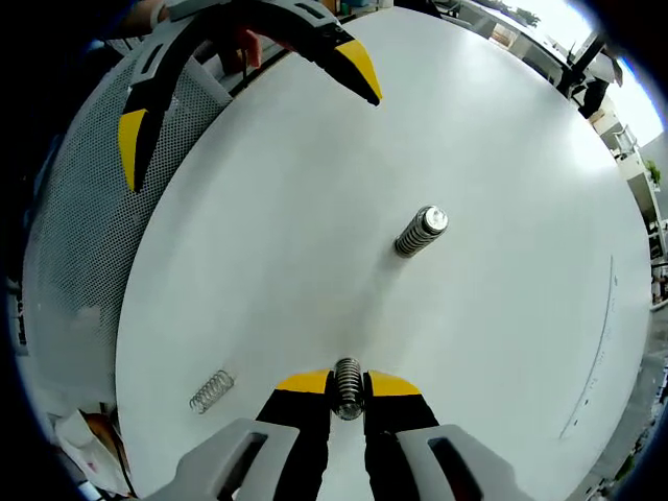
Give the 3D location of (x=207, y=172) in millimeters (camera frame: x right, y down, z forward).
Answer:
(-123, -84, 160)

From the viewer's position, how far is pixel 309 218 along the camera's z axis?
0.15 meters

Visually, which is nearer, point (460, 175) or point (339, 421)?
point (339, 421)

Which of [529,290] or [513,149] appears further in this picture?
[513,149]

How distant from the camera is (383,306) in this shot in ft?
0.47

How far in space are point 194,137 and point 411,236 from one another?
260 millimetres

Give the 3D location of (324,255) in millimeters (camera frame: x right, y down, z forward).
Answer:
(-13, -7, 150)

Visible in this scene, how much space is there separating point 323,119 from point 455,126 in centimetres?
13.0

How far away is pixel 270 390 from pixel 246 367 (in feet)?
0.08

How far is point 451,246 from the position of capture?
0.15 m

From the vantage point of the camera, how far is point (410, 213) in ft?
0.50

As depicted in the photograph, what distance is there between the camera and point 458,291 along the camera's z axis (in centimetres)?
14.6

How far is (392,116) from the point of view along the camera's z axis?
168 mm

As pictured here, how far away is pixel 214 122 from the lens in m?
0.17

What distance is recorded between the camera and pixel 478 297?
145 millimetres

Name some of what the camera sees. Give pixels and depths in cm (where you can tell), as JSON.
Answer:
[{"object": "sprung pin", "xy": [420, 231], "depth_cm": 10.5}, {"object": "spring", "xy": [347, 376]}]

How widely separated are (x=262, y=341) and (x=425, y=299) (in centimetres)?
11.7
